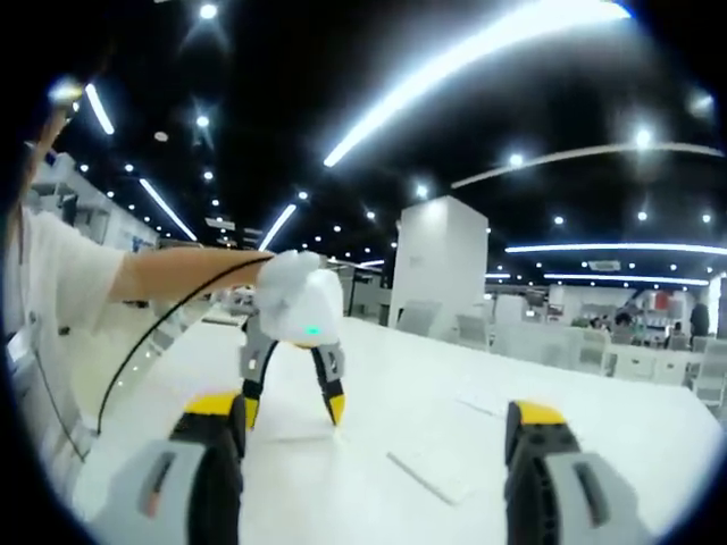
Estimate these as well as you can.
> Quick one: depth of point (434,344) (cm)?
121 cm
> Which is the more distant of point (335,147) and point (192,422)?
Point (335,147)
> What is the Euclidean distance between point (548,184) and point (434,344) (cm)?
290 cm
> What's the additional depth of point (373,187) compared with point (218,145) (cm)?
104 cm
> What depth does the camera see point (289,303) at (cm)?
18 cm
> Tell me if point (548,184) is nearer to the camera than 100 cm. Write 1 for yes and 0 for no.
0
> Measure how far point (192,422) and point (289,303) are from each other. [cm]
12 cm
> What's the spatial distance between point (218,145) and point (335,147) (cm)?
164 cm
